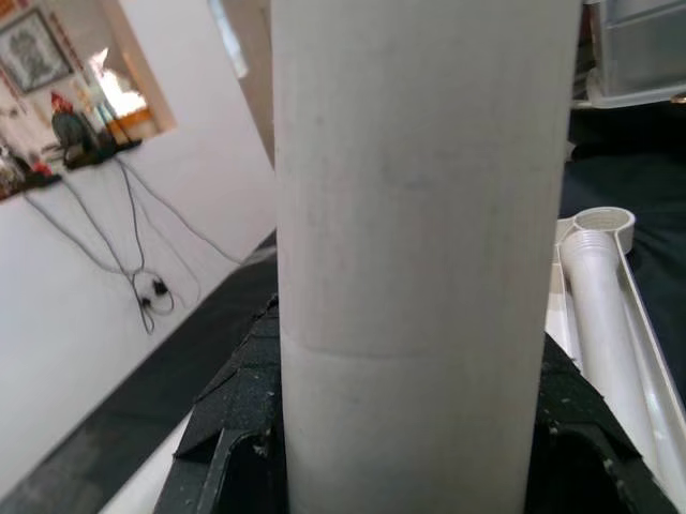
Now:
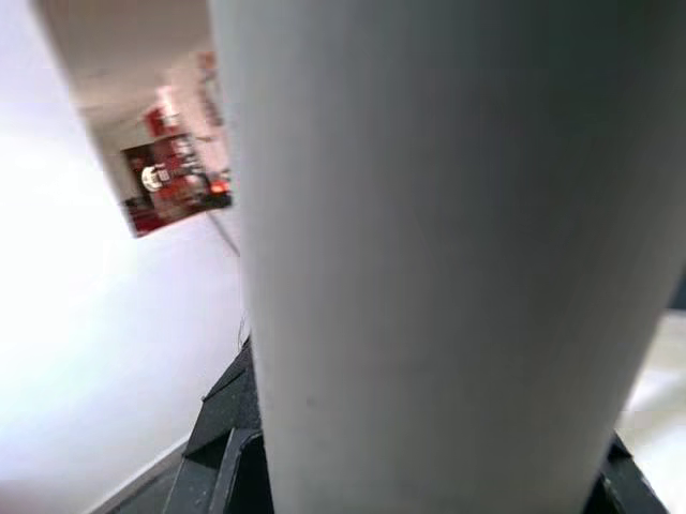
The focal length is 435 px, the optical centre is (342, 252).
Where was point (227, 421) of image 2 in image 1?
on the gripper
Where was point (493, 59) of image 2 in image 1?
out of view
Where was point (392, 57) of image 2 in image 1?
out of view
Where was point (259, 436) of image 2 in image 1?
on the gripper
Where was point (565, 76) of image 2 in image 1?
out of view
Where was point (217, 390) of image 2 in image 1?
on the gripper
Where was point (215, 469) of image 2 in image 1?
on the gripper
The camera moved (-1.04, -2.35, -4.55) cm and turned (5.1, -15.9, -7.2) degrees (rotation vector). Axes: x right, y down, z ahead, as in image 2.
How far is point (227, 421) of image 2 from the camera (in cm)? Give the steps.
In image 1: it moves with the camera, so can't triangulate
Depth by eye ≈ 6.8 cm
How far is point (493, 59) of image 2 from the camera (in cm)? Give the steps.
In image 1: out of view, so can't triangulate
Depth by eye ≈ 3.7 cm
